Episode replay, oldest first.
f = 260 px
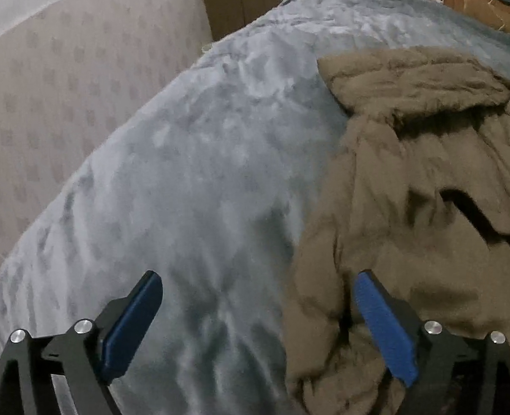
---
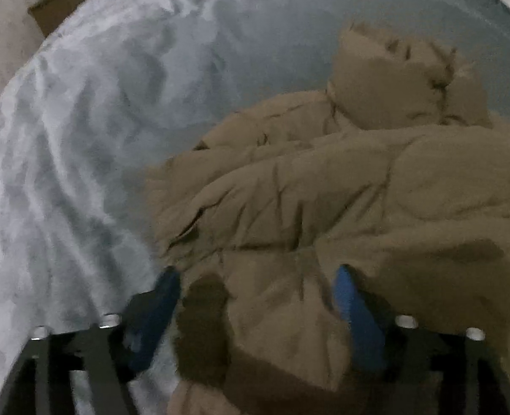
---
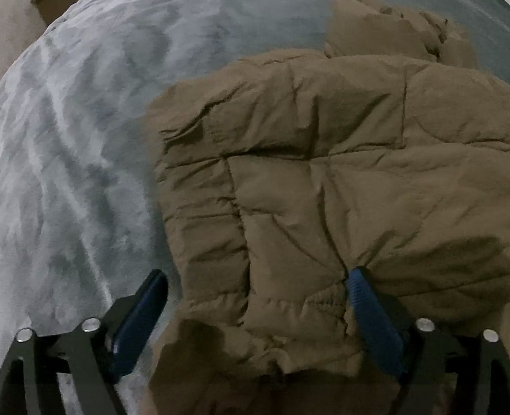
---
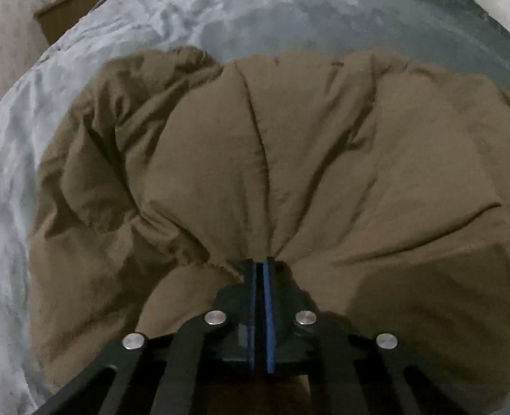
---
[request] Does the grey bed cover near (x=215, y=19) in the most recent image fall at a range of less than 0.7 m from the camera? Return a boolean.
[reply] True
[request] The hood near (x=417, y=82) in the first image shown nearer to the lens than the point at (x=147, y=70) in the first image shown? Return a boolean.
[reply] True
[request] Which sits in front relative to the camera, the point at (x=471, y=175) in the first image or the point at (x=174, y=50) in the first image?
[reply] The point at (x=471, y=175) in the first image.
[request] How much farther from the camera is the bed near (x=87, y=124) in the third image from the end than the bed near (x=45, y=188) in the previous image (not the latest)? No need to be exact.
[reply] 0.05 m.
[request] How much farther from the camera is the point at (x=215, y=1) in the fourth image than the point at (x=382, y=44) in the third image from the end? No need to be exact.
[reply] 0.33 m.
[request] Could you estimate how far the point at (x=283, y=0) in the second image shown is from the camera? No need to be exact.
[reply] 0.34 m.
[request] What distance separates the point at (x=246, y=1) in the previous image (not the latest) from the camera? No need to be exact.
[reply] 0.29 m.
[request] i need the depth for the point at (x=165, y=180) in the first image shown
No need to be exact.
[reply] 0.31 m.
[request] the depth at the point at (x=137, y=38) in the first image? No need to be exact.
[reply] 1.10 m.
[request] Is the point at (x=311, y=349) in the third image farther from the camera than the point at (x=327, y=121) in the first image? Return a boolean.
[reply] False
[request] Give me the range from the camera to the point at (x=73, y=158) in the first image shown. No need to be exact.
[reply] 0.99 m.
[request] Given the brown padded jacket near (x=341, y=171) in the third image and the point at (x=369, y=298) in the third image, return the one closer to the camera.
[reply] The point at (x=369, y=298) in the third image.
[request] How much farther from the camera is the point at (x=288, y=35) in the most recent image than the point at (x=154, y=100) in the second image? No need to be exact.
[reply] 0.14 m.
